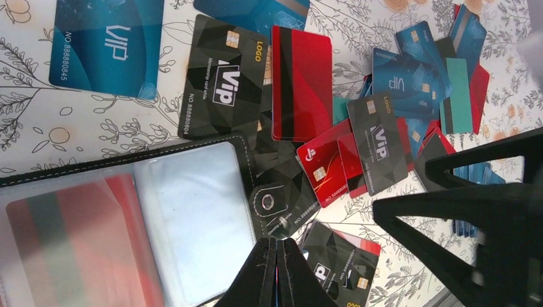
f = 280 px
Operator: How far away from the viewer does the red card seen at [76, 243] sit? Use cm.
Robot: 13.4 centimeters.
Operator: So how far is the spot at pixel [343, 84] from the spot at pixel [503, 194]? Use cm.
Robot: 15.4 centimeters.
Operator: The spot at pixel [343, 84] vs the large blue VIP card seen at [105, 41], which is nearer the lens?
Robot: The large blue VIP card seen at [105, 41].
